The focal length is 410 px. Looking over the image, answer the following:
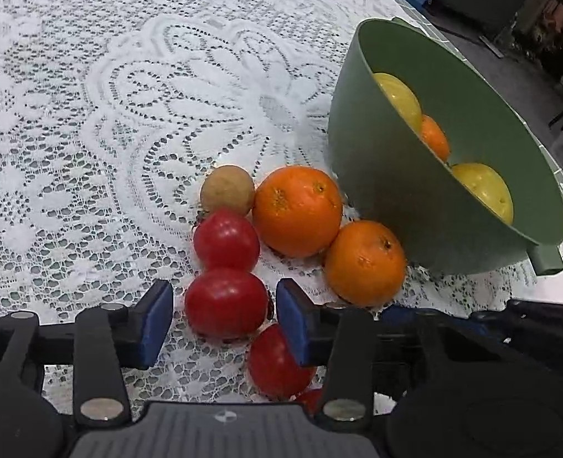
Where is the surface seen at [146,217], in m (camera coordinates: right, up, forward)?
(-0.064, 0.005, 0.189)

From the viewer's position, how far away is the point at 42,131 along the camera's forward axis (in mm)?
183

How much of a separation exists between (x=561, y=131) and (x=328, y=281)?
11.155 feet

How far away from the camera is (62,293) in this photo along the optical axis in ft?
0.492

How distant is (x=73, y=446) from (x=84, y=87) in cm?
21.7

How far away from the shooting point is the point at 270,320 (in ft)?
0.610

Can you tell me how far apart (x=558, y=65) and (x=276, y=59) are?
5267 millimetres

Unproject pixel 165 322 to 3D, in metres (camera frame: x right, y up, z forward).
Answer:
(-0.035, -0.030, 0.123)

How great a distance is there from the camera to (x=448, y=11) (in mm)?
2545

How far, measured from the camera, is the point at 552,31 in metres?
3.743

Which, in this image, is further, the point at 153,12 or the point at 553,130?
the point at 553,130

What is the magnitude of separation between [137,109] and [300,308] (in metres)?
0.166

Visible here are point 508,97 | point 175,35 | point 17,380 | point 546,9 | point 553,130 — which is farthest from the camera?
point 546,9

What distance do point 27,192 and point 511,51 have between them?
436.3cm

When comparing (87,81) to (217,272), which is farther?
(87,81)

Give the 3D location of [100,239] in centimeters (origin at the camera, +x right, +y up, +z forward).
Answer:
(-8.0, -0.6, 17.1)

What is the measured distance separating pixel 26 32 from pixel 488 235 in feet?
1.002

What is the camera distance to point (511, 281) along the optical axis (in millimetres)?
310

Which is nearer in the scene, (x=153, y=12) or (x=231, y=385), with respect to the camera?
(x=231, y=385)

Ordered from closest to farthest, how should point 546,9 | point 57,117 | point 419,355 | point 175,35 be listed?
point 419,355, point 57,117, point 175,35, point 546,9

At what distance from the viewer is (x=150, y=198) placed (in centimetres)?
19.6

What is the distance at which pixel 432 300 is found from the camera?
24.6 cm

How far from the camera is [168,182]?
20.5 cm
